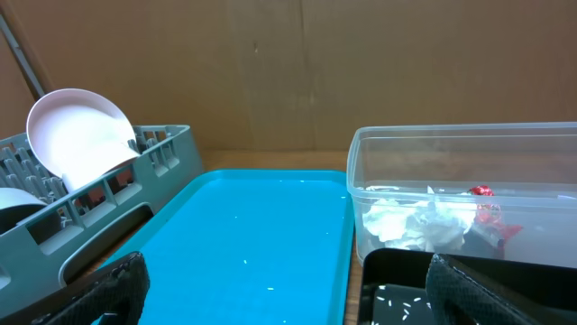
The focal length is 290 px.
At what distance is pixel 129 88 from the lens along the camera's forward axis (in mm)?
738

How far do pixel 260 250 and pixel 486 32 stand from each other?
485mm

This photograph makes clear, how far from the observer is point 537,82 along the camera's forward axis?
476 mm

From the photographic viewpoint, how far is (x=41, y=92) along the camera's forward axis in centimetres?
87.0

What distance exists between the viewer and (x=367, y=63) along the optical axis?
0.54 m

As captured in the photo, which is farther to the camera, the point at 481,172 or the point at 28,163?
the point at 28,163

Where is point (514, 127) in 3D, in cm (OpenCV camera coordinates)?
(30.0, -4.4, 38.0)

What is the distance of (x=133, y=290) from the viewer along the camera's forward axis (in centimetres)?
8.7

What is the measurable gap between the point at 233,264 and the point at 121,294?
28.6cm

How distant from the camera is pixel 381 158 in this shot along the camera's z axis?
443 millimetres

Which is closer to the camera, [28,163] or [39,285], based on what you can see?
[39,285]

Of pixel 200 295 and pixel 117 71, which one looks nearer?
pixel 200 295

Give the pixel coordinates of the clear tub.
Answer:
(460, 148)

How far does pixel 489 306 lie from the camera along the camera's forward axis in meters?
0.07

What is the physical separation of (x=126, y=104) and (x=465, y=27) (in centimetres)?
77.4

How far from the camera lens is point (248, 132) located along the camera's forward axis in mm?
682

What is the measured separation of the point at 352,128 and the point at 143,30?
508 mm

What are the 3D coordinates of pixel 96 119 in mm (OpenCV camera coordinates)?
(-374, -82, 573)
